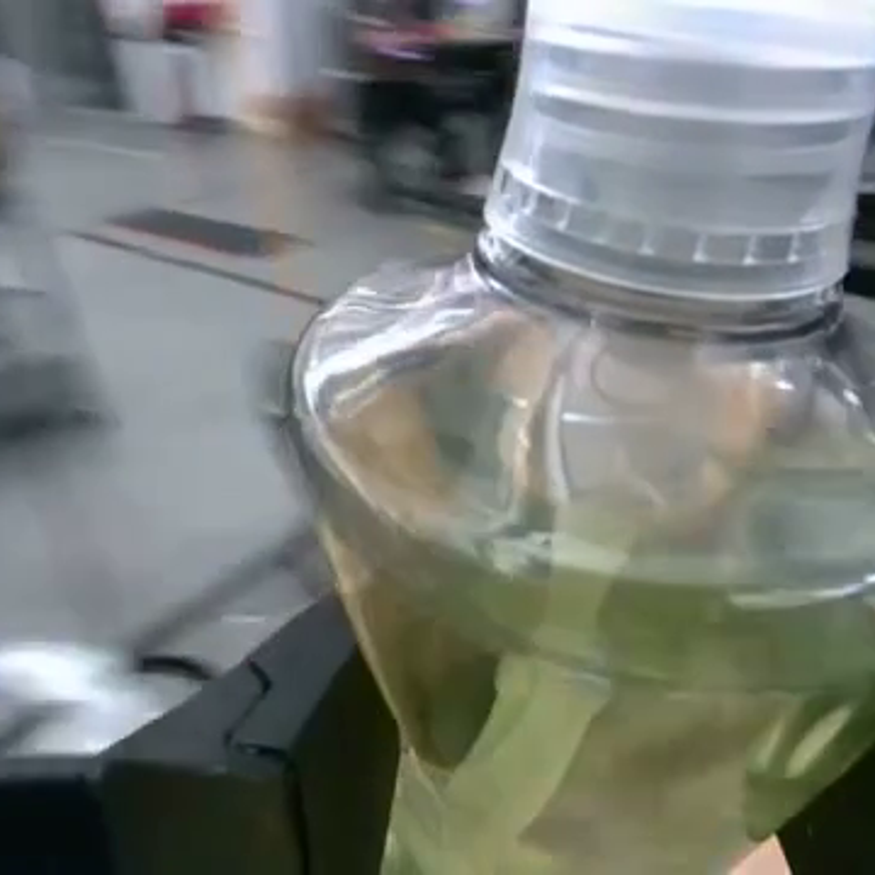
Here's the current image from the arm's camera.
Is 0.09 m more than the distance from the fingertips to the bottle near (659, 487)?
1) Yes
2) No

1

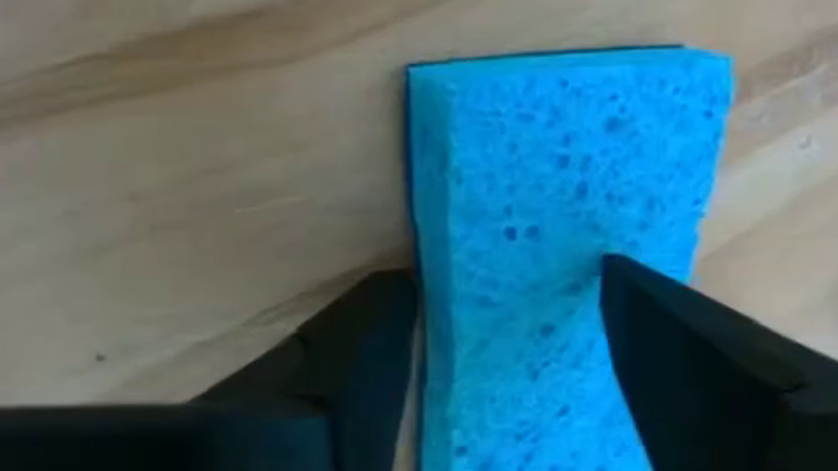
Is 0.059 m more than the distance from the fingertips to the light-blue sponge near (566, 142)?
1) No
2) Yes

2

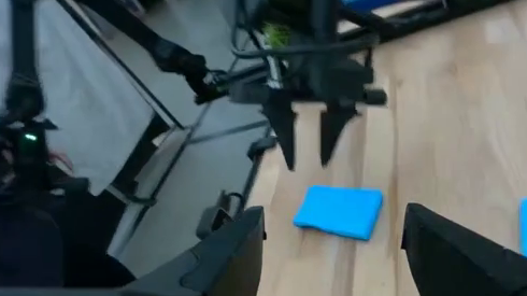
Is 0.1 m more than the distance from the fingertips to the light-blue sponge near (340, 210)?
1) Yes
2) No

2

